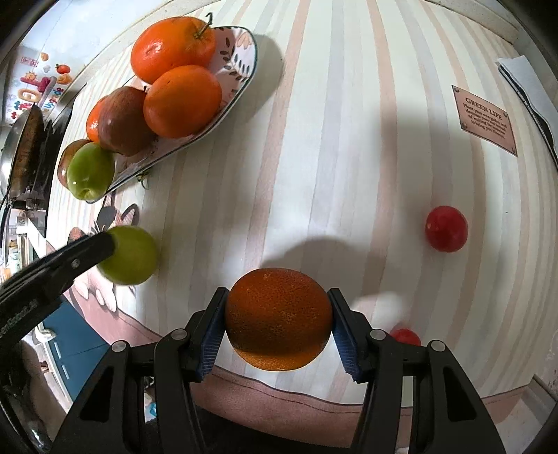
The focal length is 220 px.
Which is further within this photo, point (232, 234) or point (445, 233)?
point (232, 234)

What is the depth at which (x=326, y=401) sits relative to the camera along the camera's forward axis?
13.2 cm

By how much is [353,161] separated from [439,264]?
0.303 feet

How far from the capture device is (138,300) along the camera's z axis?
0.187 metres

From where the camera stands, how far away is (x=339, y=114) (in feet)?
0.438

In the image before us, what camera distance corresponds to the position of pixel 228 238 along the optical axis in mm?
156

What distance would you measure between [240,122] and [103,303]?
28.4 cm

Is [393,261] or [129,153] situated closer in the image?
[393,261]

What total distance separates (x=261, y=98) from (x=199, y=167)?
0.254 ft

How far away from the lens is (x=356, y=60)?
127 mm

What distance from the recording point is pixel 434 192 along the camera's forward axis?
0.379ft

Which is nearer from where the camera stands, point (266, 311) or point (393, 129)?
point (266, 311)

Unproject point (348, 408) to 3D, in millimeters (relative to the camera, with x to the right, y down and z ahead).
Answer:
(58, 139, 126)

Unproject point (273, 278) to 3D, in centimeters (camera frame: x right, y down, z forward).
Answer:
(-0.2, 1.8, 9.2)

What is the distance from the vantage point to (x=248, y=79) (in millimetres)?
122

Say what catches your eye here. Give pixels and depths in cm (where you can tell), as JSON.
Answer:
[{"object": "patterned plate", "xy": [244, 80], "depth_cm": 12.8}, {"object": "brown label", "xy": [484, 118]}]

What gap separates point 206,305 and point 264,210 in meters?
0.089

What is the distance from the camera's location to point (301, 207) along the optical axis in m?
0.141
